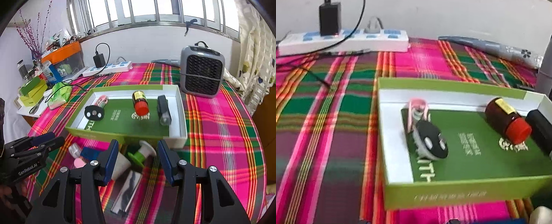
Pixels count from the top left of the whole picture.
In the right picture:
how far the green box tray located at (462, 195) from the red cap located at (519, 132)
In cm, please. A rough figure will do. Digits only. 11
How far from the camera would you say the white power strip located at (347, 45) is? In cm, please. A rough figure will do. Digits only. 41
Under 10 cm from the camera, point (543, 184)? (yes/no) No
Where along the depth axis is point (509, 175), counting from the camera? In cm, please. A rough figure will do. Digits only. 21
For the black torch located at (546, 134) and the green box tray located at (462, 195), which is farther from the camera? black torch
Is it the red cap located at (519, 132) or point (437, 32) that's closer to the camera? red cap located at (519, 132)
